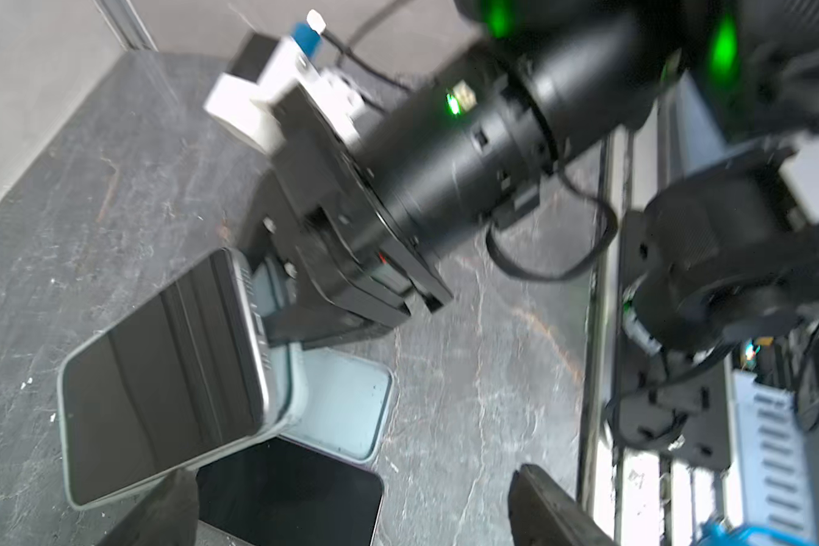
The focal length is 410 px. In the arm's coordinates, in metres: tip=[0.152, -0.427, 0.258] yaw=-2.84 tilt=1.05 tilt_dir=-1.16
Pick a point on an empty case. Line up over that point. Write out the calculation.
Empty case: at (346, 403)
Going straight down, the gripper lands at: (412, 533)
Offset right in the image ≈ -0.048 m
Offset up in the image ≈ 0.088 m
Image right, in the arm's axes = (cos(yaw), sin(yaw)) = (cos(-2.84), sin(-2.84)) = (-0.955, -0.297)
Image up, in the arm's axes = (-sin(yaw), cos(yaw)) = (0.297, -0.955)
Move = offset right × image right + offset up × image up = -0.048 × (-0.955, -0.297) + 0.088 × (0.297, -0.955) = (0.072, -0.070) m
Target = tip + move = (0.152, -0.427) + (0.072, -0.070) = (0.224, -0.497) m
Distance to move = √(0.072² + (-0.070)²) = 0.100 m
Lined up to begin with (within 0.02 m)? 0.100 ≥ 0.02, so no
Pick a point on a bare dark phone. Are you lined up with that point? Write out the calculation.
Bare dark phone: at (301, 512)
Going straight down, the gripper lands at: (412, 533)
Offset right in the image ≈ -0.082 m
Offset up in the image ≈ 0.014 m
Image right, in the arm's axes = (cos(yaw), sin(yaw)) = (cos(-2.84), sin(-2.84)) = (-0.955, -0.297)
Image up, in the arm's axes = (-sin(yaw), cos(yaw)) = (0.297, -0.955)
Move = offset right × image right + offset up × image up = -0.082 × (-0.955, -0.297) + 0.014 × (0.297, -0.955) = (0.082, 0.011) m
Target = tip + move = (0.152, -0.427) + (0.082, 0.011) = (0.234, -0.416) m
Distance to move = √(0.082² + 0.011²) = 0.083 m
Lined up (within 0.02 m)? 0.083 ≥ 0.02, so no
